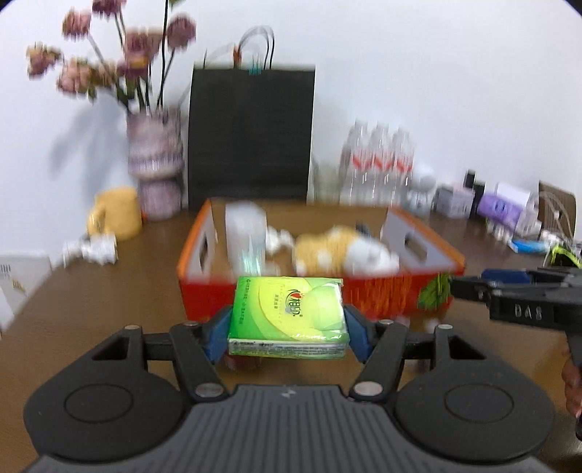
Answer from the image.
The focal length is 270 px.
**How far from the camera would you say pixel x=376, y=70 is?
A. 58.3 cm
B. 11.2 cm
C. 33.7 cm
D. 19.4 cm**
A

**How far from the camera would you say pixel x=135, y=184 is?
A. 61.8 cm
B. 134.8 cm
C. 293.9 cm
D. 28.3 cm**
A

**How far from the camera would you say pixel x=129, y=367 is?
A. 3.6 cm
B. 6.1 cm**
B

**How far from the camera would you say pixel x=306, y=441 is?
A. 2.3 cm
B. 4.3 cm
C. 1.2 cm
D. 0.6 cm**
B

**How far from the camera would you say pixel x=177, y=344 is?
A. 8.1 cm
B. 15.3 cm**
A

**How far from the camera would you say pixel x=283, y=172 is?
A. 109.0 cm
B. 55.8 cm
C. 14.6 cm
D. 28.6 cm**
B

